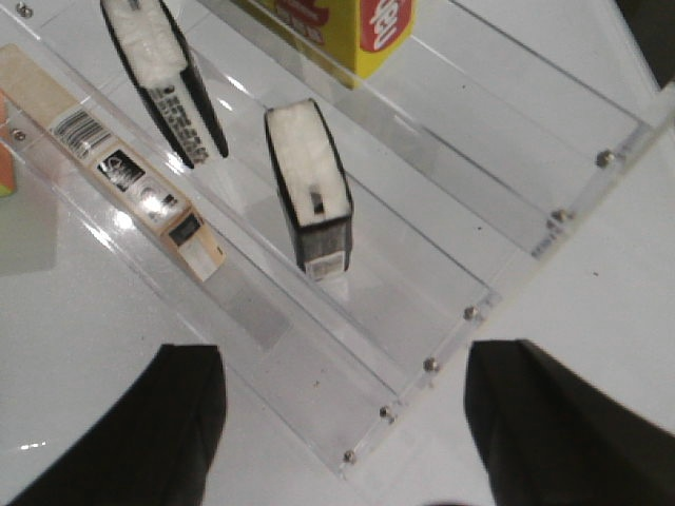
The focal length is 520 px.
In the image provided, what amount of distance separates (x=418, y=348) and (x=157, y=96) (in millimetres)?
210

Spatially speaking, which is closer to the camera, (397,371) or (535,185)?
(397,371)

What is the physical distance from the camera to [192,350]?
0.351 ft

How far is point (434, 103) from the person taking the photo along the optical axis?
1.296ft

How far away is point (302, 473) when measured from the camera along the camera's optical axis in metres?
0.302

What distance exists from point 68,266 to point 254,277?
0.124 m

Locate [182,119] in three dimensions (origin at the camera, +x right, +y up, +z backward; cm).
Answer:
(-7.1, 5.7, -24.5)

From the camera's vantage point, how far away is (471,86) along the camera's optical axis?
0.401 m

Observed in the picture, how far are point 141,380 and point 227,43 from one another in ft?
1.207

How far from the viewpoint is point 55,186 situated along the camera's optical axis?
367 millimetres

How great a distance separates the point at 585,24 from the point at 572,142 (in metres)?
0.116

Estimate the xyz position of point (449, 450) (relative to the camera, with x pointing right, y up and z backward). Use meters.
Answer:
(0.068, -0.123, -0.306)

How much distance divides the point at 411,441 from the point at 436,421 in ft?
0.061

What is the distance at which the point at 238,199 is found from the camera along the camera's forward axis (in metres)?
0.364

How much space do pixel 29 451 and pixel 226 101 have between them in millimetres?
263

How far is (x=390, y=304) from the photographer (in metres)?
0.338

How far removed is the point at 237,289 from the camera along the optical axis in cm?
34.1

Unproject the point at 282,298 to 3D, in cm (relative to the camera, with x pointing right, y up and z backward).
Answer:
(-3.4, -3.8, -33.9)

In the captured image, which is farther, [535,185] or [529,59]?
[529,59]

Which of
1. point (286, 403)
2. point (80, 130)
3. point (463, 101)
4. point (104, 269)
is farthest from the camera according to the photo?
point (463, 101)

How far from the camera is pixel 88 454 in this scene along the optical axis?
0.257ft

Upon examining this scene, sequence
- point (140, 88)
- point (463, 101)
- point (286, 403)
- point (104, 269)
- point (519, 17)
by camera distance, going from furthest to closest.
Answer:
point (519, 17)
point (463, 101)
point (104, 269)
point (286, 403)
point (140, 88)
